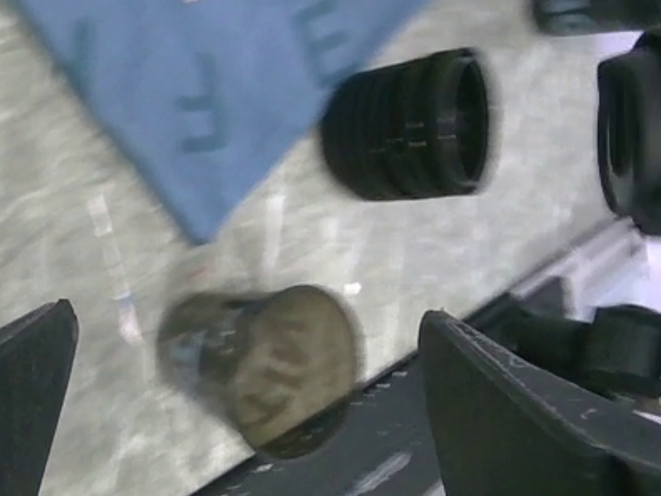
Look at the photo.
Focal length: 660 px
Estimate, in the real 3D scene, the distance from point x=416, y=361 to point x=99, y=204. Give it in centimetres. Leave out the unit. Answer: 30.0
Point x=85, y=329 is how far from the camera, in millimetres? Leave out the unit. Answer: 341
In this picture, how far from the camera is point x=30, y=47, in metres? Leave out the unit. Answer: 0.311
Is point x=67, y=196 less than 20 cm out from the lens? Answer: No
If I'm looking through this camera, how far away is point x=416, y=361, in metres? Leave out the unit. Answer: 0.540
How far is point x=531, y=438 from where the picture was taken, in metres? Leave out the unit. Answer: 0.090
